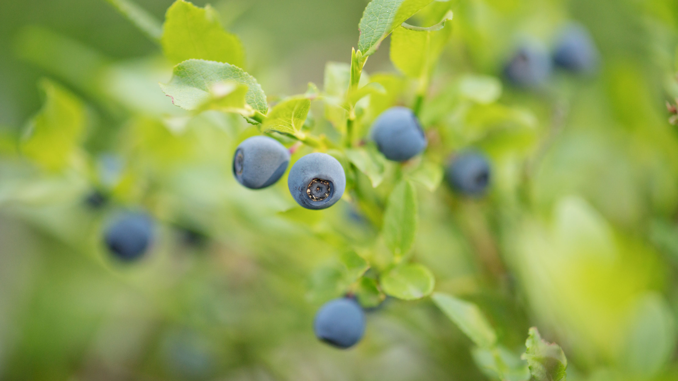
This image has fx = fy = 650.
How far does the blueberry @ (x=317, y=181) sit from the green leaf @ (x=203, y=80) in cm? No need to be exact. Write numbers in words. -> two centimetres
If I'm looking through this camera, how far away is the blueberry @ (x=317, y=181) in cm? No need to be exact. Write numbers in words. -> nine centimetres
Estimate depth: the green leaf @ (x=203, y=80). (Unit: cm) No need to be exact. Write numbers in words. -> nine centimetres
